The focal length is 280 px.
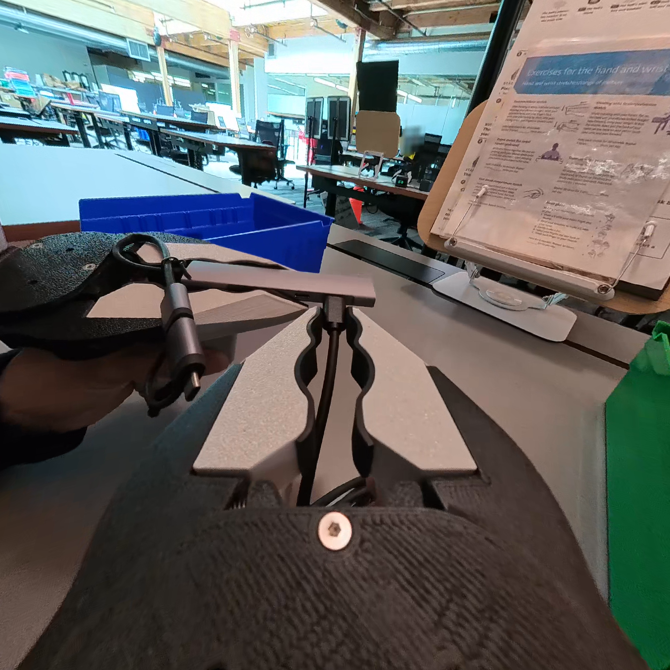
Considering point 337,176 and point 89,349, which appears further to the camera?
point 337,176

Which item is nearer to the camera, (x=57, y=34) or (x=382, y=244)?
(x=382, y=244)

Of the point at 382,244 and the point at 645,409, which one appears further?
the point at 382,244

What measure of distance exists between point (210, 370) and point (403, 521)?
0.154 m

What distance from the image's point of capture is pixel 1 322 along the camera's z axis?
0.123m

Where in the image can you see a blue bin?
(253, 224)

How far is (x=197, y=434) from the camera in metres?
0.071

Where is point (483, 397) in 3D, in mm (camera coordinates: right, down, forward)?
(164, 69, 309)

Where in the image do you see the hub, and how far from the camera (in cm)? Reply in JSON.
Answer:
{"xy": [282, 284], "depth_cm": 15.5}

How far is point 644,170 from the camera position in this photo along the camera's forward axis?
1.111ft

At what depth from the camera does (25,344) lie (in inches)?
4.90

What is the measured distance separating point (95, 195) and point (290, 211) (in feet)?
1.777

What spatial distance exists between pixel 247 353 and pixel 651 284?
476 millimetres

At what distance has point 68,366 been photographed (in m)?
0.155

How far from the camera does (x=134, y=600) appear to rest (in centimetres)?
4.2

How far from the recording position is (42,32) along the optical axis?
4.359 m

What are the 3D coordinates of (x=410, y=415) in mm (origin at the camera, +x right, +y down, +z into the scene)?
(21, 22, 76)

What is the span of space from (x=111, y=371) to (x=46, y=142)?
3.197 metres

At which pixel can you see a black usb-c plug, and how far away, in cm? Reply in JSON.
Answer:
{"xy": [333, 308], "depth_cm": 14.7}

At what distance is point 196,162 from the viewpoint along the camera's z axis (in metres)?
3.536
